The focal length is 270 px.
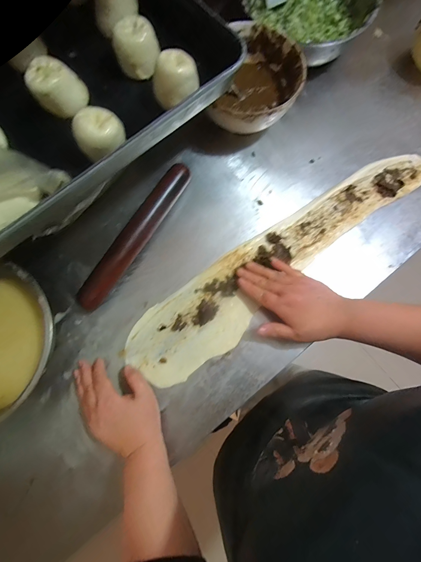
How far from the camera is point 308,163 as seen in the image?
0.49m

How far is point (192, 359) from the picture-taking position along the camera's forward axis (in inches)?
16.28

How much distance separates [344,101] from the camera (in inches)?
20.37

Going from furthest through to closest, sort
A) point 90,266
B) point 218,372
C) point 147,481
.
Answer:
1. point 90,266
2. point 218,372
3. point 147,481

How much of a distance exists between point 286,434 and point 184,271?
0.27m

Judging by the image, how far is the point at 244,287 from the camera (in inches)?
16.23

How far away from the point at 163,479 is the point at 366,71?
79.0 cm

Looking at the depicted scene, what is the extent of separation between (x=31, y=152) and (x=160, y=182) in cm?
21.3

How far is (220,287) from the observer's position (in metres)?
0.43

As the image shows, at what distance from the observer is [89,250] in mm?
451

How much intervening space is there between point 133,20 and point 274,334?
1.506ft

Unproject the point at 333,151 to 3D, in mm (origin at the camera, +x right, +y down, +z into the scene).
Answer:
(221, -232, 491)

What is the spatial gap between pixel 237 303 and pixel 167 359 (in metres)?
0.14

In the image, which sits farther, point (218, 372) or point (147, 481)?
point (218, 372)

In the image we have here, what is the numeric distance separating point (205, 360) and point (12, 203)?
32.5 cm

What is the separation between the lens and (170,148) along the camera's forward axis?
489 mm

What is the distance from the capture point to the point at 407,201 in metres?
0.47

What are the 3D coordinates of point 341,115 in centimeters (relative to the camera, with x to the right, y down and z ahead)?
(24.2, -30.4, 50.5)

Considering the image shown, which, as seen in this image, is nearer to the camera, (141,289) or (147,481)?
(147,481)

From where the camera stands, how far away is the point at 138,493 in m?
0.31

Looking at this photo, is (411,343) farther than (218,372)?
No

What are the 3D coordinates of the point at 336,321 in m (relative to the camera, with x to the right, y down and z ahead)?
(0.168, 0.054, 0.364)

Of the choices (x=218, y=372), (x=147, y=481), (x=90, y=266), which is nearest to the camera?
(x=147, y=481)
